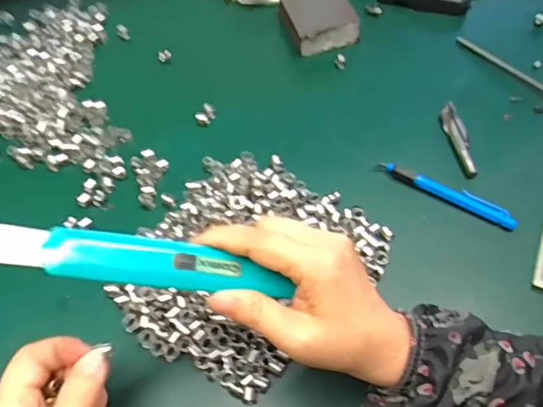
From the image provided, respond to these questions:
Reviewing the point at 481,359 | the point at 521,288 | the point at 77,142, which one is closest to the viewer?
the point at 481,359

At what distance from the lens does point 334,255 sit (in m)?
0.259

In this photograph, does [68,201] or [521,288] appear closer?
[521,288]

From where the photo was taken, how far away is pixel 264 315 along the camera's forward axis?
26.0 cm

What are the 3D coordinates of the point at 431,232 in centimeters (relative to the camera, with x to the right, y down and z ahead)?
(13.5, 2.5, 40.9)

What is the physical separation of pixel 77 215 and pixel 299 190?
18.5 centimetres

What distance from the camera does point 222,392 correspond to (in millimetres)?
333

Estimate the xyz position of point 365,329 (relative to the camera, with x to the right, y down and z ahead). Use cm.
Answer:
(5.0, 6.8, 25.9)

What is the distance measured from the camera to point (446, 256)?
402 mm

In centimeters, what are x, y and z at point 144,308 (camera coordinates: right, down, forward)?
(-9.1, 7.6, 36.7)

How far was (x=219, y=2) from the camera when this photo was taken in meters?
0.607

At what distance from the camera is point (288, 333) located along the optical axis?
0.255 metres

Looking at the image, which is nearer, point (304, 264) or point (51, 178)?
point (304, 264)

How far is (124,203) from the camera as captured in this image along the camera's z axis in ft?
1.432

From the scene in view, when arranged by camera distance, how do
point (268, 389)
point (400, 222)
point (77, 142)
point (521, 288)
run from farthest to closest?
point (77, 142), point (400, 222), point (521, 288), point (268, 389)

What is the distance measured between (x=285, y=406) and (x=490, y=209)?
22.9cm

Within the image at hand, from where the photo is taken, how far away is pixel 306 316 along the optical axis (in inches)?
10.15

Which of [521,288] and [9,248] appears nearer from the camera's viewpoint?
[9,248]

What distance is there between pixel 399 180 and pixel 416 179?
0.014 meters

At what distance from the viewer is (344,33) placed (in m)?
0.536

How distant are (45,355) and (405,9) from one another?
0.506 metres

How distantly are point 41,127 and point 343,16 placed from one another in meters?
0.320

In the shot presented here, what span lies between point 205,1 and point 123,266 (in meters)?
0.451
